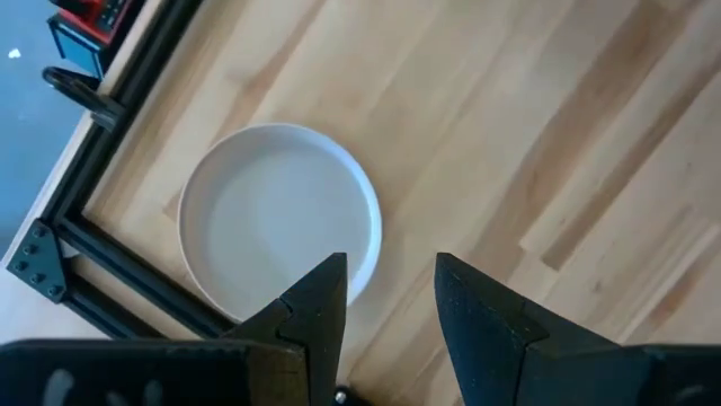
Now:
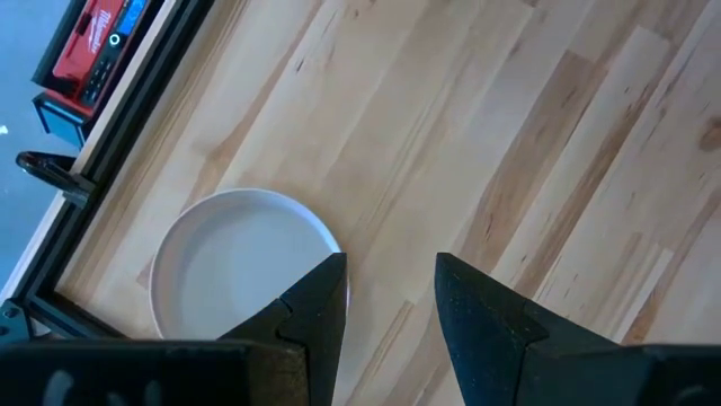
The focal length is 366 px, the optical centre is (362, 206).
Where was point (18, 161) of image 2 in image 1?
[45, 76]
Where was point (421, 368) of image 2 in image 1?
hidden
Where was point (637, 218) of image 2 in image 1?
[690, 187]
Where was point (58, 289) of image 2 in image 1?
[85, 213]
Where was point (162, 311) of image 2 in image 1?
[190, 244]
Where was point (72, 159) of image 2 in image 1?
[98, 81]
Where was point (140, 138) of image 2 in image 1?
[170, 61]
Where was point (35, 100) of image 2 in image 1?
[50, 21]
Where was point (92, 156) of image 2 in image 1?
[121, 78]
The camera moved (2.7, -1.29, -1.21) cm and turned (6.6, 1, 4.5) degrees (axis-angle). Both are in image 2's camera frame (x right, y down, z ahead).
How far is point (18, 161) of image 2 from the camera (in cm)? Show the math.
In image 1: (45, 76)
Lens distortion: small
With the camera's turn undone = (45, 76) rotated by (-6.6, -1, -4.5) degrees = (36, 145)
Shift in x = 36 - 18 = 18 px
Pixels from centre = 36 - 362 = -326 px
Depth = (focal length * move right - pixels from centre * move ahead) / shift = (366 * 2.7 - (-326) * (-1.21)) / 18 = (988.2 - 394.46) / 18 = 593.74 / 18 = 33.0 cm
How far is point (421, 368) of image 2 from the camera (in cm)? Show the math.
In image 1: hidden, so can't triangulate
Depth ≈ 34.2 cm
